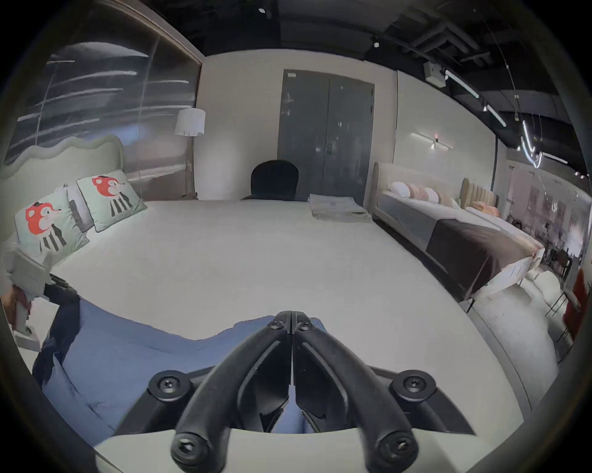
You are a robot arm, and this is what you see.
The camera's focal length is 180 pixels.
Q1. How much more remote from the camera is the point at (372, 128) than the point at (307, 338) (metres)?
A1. 2.14 metres

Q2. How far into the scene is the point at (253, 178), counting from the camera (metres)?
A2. 1.67 metres

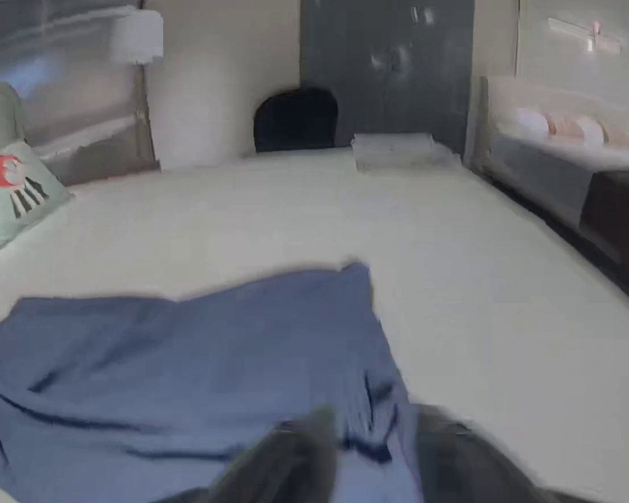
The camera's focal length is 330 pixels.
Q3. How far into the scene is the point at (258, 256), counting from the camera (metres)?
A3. 0.49 metres

